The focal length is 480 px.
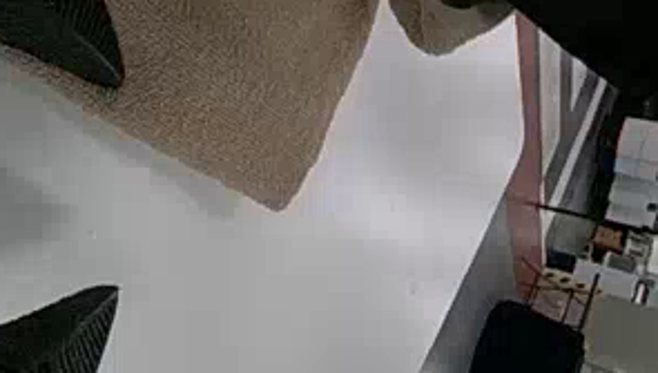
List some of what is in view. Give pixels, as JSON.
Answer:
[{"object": "towel", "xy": [219, 52]}]

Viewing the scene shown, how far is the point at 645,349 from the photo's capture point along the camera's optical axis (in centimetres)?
561.1

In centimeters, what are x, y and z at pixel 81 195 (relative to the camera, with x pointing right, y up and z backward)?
(-10.7, -0.4, -20.2)

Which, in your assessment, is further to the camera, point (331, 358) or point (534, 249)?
point (534, 249)

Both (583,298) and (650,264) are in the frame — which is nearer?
(583,298)

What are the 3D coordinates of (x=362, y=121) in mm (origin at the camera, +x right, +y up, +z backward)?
(25, 50, -375)

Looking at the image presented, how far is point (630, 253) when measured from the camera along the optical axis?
8810mm

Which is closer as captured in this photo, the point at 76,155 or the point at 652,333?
the point at 76,155

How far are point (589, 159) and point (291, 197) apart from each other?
8.26 meters

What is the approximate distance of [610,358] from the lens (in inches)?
224.44

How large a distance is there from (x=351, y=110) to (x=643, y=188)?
29.864 ft

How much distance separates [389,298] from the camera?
1.641 ft

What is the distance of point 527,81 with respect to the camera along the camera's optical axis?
3.75 metres

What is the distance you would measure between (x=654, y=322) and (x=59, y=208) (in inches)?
268.24

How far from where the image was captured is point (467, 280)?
378.3cm

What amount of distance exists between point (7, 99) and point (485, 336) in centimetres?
483.1

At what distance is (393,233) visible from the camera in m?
0.47

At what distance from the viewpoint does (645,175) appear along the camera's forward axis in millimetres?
7832
